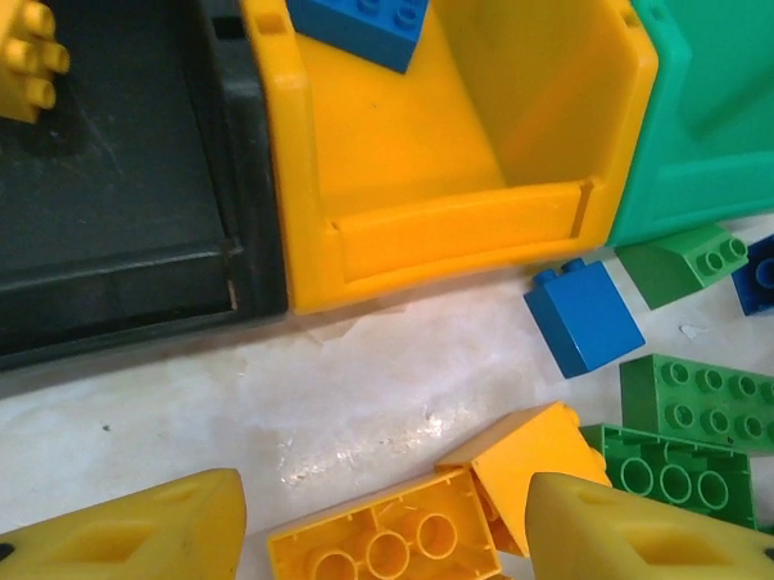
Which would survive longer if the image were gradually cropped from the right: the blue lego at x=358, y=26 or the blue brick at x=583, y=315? the blue lego
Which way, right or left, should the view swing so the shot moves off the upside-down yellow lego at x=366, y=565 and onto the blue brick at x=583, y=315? right
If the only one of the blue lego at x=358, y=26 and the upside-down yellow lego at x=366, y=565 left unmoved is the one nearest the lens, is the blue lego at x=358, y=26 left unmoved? no
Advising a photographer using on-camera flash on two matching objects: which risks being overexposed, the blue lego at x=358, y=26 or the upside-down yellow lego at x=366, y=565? the upside-down yellow lego
